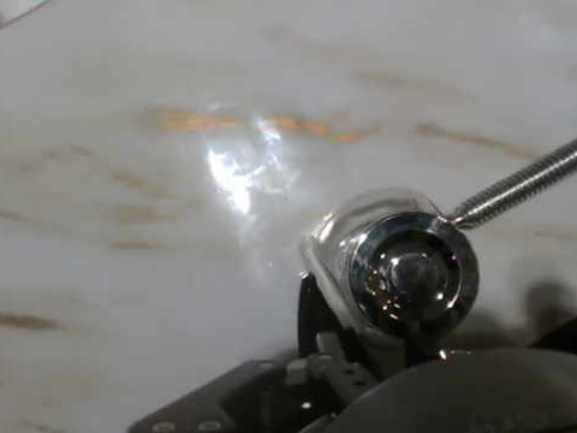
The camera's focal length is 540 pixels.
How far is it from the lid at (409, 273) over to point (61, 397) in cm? 20.8 centimeters
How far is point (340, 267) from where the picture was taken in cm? 24.2 centimeters
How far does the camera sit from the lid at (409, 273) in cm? 22.4 centimeters
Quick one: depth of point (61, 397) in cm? 30.3 centimeters
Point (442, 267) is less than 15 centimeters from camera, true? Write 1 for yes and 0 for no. 0
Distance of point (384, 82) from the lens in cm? 30.8 centimeters
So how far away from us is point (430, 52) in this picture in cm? 30.8 centimeters
